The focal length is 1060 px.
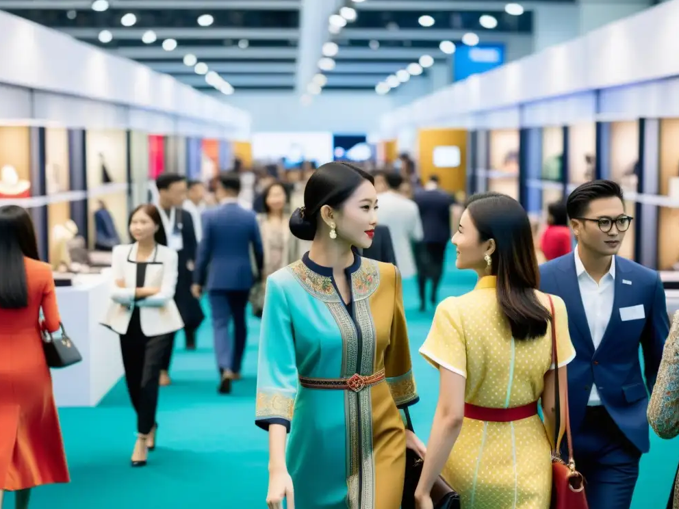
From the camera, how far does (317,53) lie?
22384 millimetres

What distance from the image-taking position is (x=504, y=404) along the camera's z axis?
283 cm

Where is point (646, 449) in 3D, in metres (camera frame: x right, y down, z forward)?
(1.00, 0.63, 3.46)

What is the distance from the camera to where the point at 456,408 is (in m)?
2.74

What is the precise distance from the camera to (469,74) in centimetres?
2633

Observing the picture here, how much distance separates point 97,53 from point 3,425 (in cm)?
922

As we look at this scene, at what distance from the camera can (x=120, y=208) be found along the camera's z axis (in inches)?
483

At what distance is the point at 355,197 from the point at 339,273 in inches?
9.0

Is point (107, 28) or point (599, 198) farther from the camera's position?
point (107, 28)

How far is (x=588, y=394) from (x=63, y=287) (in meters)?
5.06

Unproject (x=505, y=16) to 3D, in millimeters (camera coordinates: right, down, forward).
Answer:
(3823, -5479, 24519)

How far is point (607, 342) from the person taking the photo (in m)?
3.46

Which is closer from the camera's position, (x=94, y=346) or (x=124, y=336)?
(x=124, y=336)

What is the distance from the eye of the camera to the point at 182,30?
2441 centimetres

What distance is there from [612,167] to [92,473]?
550cm

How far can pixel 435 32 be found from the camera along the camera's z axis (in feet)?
80.5

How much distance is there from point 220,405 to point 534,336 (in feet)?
17.1

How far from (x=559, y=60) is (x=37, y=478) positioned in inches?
389

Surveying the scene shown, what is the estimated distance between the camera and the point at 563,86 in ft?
42.3

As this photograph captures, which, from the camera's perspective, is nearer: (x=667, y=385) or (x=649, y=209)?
(x=667, y=385)

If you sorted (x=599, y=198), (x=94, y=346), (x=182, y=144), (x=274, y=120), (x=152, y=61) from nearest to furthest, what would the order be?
(x=599, y=198) < (x=94, y=346) < (x=182, y=144) < (x=152, y=61) < (x=274, y=120)

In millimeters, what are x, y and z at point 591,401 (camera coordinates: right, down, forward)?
(831, 486, 3503)

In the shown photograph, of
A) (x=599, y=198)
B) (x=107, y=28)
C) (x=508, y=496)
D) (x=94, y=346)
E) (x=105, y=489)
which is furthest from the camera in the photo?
(x=107, y=28)
